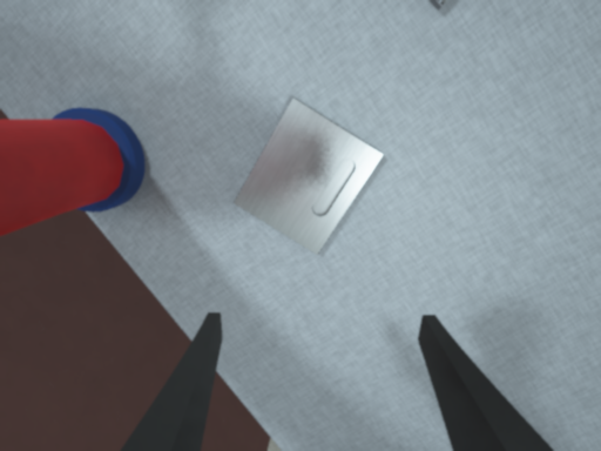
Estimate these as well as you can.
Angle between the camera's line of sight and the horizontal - 74 degrees
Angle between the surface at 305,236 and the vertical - 90 degrees
